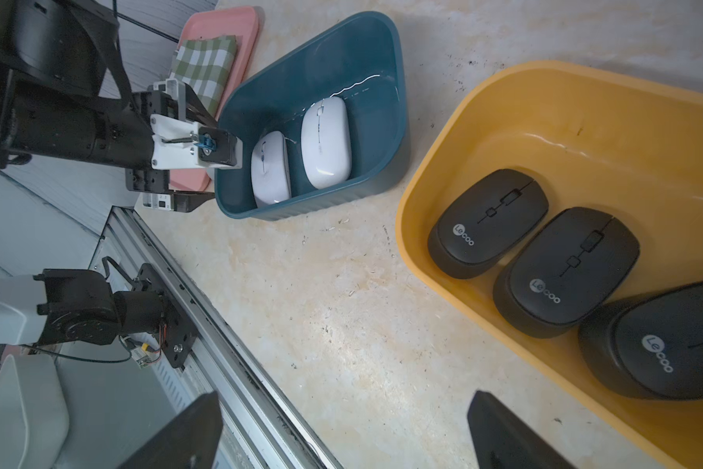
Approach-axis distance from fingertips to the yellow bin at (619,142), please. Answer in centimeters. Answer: Roughly 13.3 cm ahead of the tips.
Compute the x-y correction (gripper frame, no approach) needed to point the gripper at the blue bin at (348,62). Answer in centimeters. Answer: Shift 0.1 cm left and 12.6 cm up.
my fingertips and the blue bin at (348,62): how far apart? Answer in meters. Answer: Distance is 0.313 m.
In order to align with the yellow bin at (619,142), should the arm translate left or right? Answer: right
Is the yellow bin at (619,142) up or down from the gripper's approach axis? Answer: Go up.
